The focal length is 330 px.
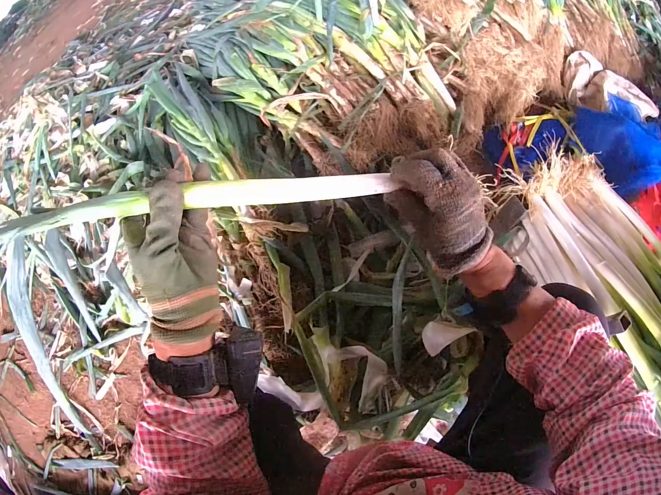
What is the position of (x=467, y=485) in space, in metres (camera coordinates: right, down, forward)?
(0.138, 0.238, 0.241)

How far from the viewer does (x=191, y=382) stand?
23.8 cm

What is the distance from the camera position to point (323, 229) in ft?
2.531

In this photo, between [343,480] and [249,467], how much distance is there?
0.551ft

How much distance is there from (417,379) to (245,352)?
457 mm

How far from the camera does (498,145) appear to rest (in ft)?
2.804

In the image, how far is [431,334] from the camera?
587 millimetres

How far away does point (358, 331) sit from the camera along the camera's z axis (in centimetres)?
68.1

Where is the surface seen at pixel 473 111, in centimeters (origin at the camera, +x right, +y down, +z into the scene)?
(40.8, -39.4, 81.4)

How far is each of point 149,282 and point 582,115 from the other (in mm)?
1116

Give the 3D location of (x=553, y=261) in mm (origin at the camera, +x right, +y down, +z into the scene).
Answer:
(385, 21, 468)

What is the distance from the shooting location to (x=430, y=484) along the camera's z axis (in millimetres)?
263

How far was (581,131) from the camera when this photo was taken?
0.692 m

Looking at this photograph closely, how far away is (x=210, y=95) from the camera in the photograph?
91.5 cm

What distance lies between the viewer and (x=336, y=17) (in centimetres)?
69.9
